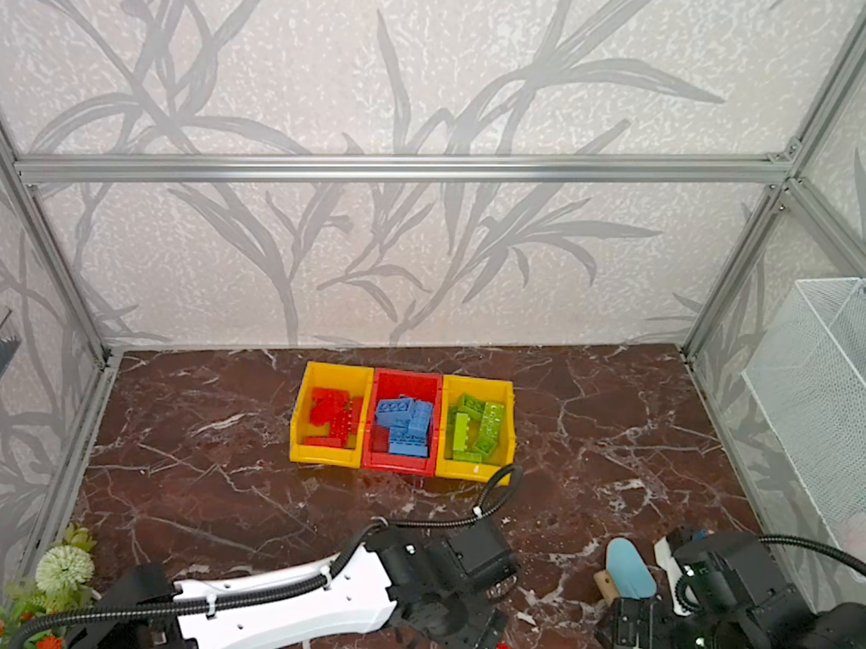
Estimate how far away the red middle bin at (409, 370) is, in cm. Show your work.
Actual size: about 11.8 cm
Opposite edges: (375, 367), (443, 374)
Size in pixels = sqrt((443 - 375)^2 + (374 - 367)^2) = 68 px
Focal length: about 620 px
Distance = focal length * actual size / size in pixels = 620 * 11.8 / 68 = 107.6 cm
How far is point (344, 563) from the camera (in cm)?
53.0
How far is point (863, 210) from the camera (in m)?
0.862
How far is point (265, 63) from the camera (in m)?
0.862
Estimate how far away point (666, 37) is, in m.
0.846
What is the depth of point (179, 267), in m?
1.123
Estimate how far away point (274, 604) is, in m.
0.476
